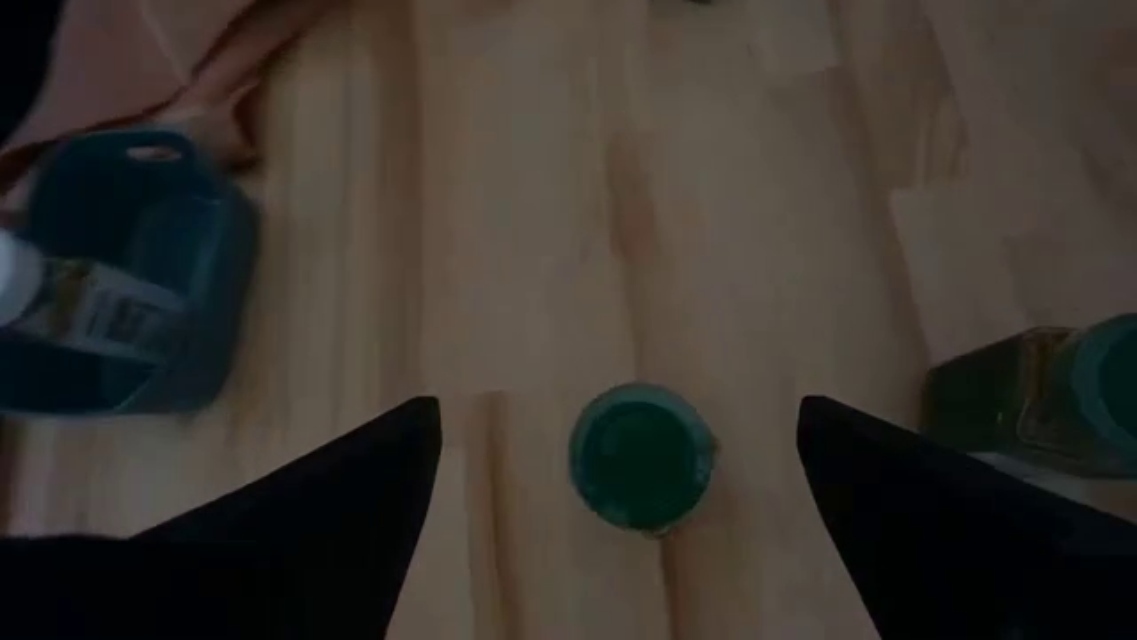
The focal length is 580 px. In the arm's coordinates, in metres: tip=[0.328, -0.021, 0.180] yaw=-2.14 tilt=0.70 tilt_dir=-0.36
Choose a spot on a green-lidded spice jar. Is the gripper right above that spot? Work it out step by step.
Green-lidded spice jar: at (644, 457)
Where the gripper would land: (647, 466)
Gap right in the picture ≈ -0.002 m
Gap up in the picture ≈ 0.003 m
Picture right, in the arm's axes = (cos(yaw), sin(yaw)) = (cos(-2.14), sin(-2.14)) = (-0.539, -0.842)
Picture up, in the arm's axes = (-sin(yaw), cos(yaw)) = (0.842, -0.539)
Move = gap right * picture right + gap up * picture up = -0.002 * (-0.539, -0.842) + 0.003 * (0.842, -0.539) = (0.004, 0.000) m
Target = tip + move = (0.328, -0.021) + (0.004, 0.000) = (0.332, -0.021) m
Distance to move = sqrt(0.004^2 + 0.000^2) = 0.004 m
Lined up (within 0.02 m)? 0.004 < 0.02, so yes
